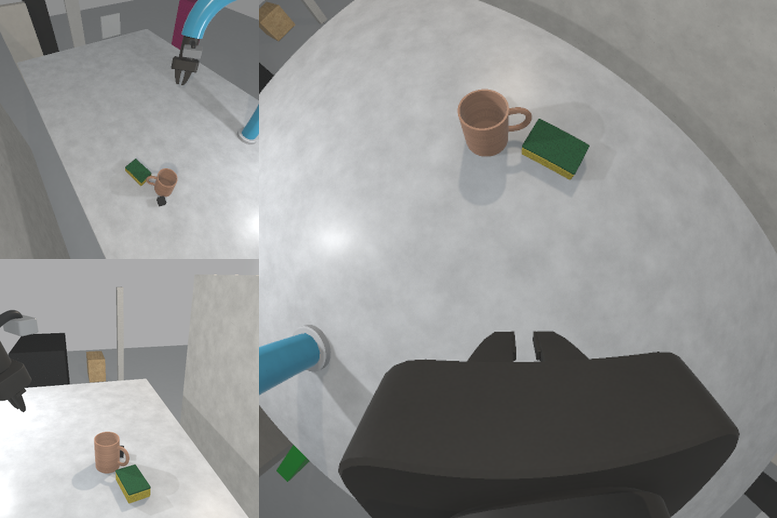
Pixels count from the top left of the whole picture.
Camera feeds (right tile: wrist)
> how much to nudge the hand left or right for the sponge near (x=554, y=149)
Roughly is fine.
8 cm right.
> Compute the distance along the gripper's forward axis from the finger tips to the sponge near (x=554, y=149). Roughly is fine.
33 cm.
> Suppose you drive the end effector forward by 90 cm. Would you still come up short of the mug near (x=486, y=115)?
Nope.
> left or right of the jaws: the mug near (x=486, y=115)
Left.
